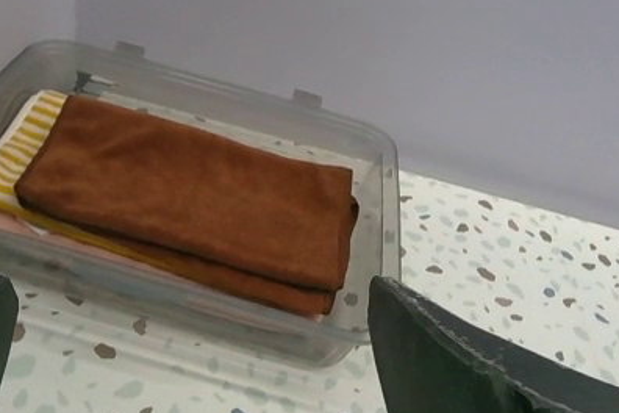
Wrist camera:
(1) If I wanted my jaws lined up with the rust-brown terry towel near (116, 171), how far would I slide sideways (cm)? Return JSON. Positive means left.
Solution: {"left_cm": 8.8}
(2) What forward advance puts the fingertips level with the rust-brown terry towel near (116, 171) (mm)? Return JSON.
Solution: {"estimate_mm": 309}
